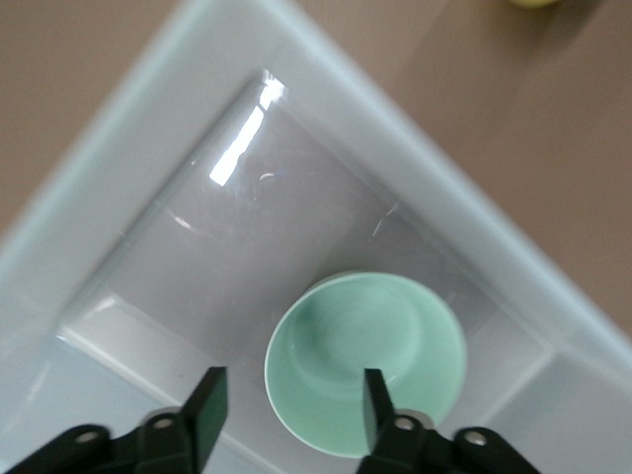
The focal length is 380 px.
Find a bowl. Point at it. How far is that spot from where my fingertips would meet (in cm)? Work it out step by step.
Where the fingertips would meet: at (295, 386), depth ≈ 16.4 cm
Bowl: at (366, 360), depth ≈ 27.6 cm
Forward = object depth − fingertip depth = 27.6 − 16.4 = 11.2 cm
Right of the fingertips ≈ 4.5 cm
Down from the fingertips ≈ 2.4 cm
Distance = √(forward² + right² + down²) = √(11.2² + 4.5² + 2.4²) = 12.3 cm
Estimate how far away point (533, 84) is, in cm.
24.6
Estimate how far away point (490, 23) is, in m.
0.24
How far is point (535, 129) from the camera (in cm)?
25.2
